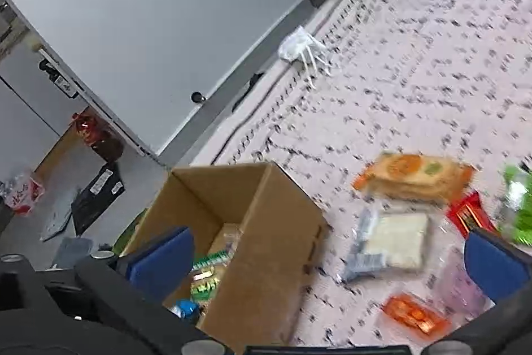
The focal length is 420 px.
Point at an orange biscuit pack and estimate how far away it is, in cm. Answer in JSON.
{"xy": [413, 174], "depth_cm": 34.9}
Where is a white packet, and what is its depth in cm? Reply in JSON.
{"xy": [393, 237], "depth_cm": 32.3}
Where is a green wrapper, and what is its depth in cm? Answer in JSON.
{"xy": [528, 206], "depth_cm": 27.2}
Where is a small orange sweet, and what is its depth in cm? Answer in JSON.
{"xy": [415, 316], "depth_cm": 26.7}
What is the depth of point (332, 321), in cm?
32.2
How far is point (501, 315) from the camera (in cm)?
6.5
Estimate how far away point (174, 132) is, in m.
1.516
